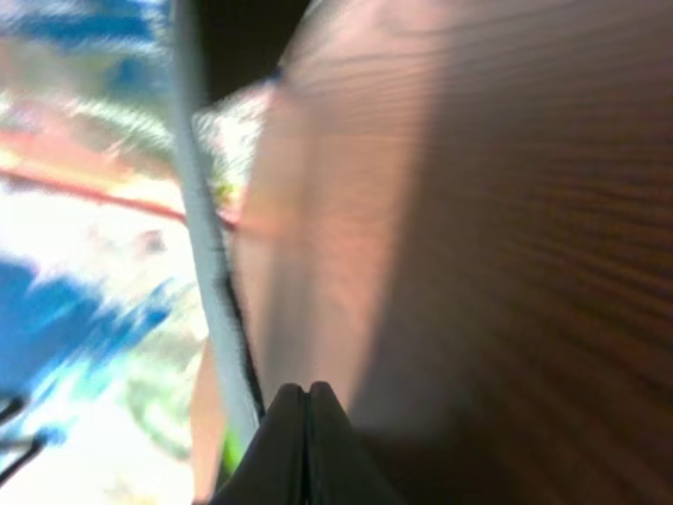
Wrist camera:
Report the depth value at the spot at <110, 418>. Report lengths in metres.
0.956 m
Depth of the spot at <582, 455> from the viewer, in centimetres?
15.4 cm
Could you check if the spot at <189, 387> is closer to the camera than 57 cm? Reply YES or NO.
NO
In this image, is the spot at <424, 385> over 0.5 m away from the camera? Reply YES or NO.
NO
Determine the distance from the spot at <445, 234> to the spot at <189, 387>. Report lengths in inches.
35.6 in
